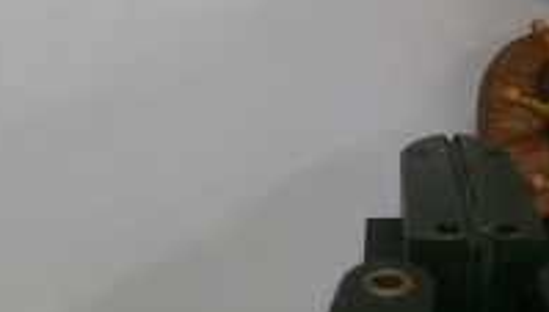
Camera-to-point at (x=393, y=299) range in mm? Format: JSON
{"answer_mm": 65}
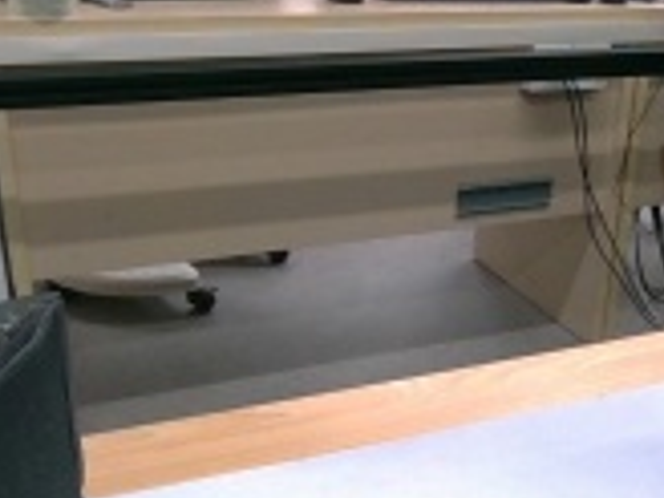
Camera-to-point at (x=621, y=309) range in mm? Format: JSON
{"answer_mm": 1902}
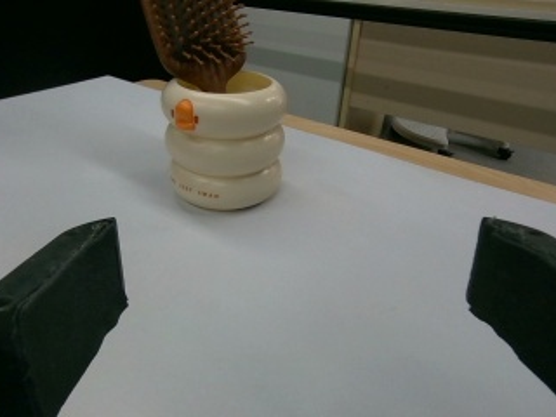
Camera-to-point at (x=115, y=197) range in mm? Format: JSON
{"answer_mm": 330}
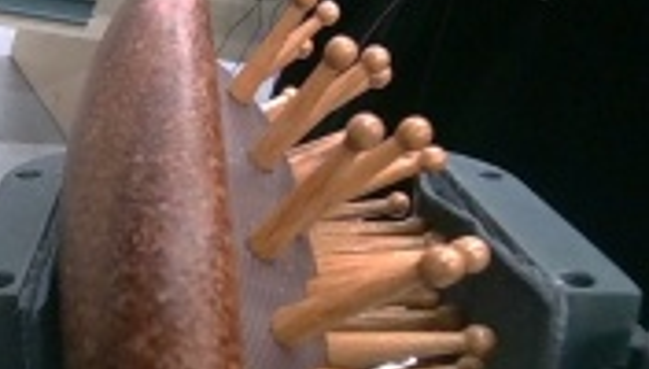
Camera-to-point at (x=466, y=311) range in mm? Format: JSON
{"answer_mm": 100}
